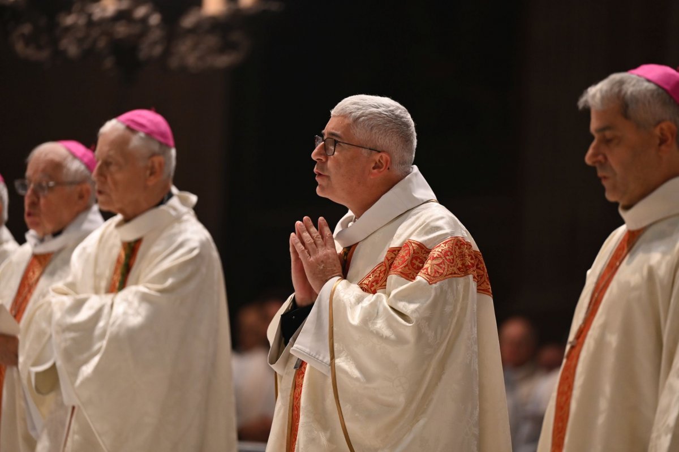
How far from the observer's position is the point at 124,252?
10273mm

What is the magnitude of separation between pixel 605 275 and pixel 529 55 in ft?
43.5

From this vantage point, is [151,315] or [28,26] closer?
[151,315]

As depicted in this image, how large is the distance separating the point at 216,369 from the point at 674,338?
9.42 feet

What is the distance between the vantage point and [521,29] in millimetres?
22000

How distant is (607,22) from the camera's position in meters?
20.5

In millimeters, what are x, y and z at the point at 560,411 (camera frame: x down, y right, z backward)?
(777, 926, -8570)

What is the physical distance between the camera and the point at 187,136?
81.1ft

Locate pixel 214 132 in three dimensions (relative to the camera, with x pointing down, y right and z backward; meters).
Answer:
(-1.14, -1.51, -24.78)

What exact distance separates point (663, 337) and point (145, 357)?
9.02 ft

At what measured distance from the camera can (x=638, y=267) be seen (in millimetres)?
8242

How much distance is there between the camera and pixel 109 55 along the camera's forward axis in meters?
18.2

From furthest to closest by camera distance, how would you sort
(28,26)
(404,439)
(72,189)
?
1. (28,26)
2. (72,189)
3. (404,439)

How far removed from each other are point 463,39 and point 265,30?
2301mm

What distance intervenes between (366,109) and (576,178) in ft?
43.2

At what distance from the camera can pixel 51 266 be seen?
11.4 meters

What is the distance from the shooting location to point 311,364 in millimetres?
7238

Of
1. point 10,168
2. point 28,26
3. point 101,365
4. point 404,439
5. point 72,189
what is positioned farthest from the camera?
point 10,168

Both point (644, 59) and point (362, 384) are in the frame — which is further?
point (644, 59)

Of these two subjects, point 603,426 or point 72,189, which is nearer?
point 603,426

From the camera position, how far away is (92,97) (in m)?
24.6

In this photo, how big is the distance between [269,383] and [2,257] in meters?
5.98

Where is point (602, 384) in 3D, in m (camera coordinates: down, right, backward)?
(0.64, 1.06, -8.22)
